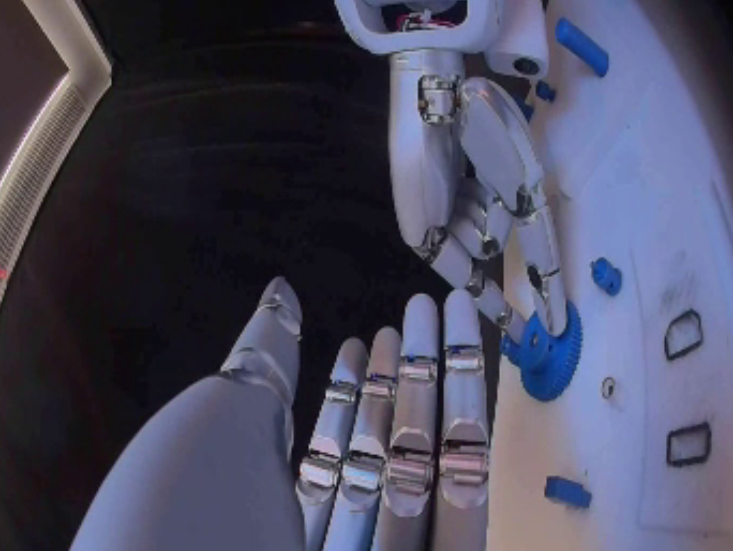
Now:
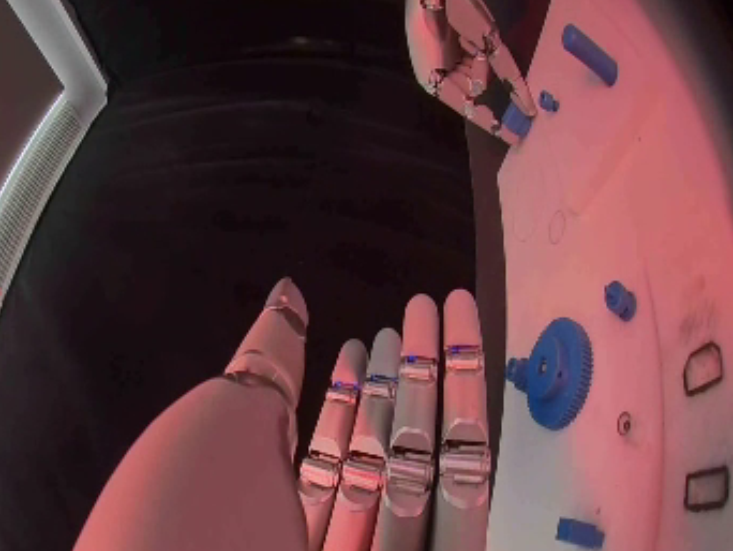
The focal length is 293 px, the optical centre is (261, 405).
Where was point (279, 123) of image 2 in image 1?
[284, 106]
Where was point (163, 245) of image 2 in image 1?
[169, 226]
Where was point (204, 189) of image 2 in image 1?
[209, 172]
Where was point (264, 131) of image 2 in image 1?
[269, 115]
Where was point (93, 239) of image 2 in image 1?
[98, 221]
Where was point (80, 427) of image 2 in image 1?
[86, 406]
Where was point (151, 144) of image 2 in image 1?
[155, 127]
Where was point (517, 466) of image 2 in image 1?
[511, 439]
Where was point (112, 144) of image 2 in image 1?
[116, 127]
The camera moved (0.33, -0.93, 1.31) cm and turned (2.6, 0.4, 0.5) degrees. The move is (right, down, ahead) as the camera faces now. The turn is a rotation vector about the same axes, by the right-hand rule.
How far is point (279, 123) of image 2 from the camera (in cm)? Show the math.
Same point in image 1: (284, 106)
Lens distortion: small
Corrected for the turn = (284, 106) rotated by (-2.6, -0.4, -0.5) degrees = (279, 132)
Disparity in y = 132 − 123 = 9 px, too small to triangulate
Depth by eye ≈ 71.1 cm
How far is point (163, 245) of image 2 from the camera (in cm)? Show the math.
Same point in image 1: (169, 226)
Lens distortion: too large to triangulate
Depth by eye ≈ 70.0 cm
